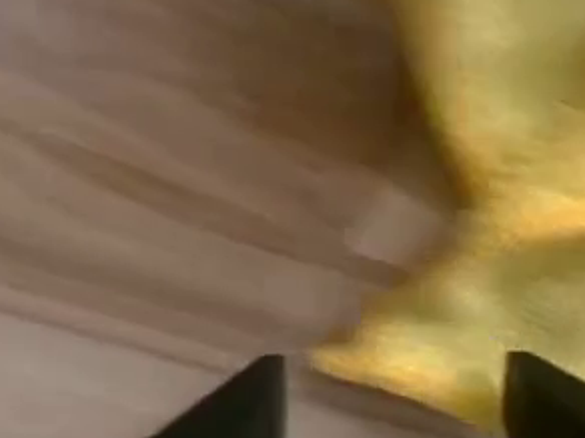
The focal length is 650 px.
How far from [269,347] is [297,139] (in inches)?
1.52

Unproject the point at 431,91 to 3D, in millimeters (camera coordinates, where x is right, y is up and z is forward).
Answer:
(22, 20, 102)

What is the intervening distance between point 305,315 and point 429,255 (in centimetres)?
2.4

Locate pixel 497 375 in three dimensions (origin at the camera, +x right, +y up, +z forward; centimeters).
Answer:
(4.1, -3.1, 12.4)

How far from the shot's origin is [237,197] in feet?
0.351

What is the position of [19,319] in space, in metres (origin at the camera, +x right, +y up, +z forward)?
(-0.046, -0.017, 0.112)

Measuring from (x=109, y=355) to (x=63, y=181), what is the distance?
0.032m

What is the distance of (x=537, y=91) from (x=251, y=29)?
46 millimetres

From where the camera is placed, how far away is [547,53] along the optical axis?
10.2 cm

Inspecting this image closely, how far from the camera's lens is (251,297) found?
11.3 centimetres

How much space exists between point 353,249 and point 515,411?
0.123 feet

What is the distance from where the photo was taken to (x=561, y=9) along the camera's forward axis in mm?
99

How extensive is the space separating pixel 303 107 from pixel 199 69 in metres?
0.017

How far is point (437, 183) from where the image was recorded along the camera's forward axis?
0.354ft

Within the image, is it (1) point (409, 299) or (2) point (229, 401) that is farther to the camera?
(1) point (409, 299)

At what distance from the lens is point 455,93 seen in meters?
0.102

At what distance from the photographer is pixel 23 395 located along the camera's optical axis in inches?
4.62

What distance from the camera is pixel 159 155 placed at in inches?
4.08

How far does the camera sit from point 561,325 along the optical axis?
121 mm
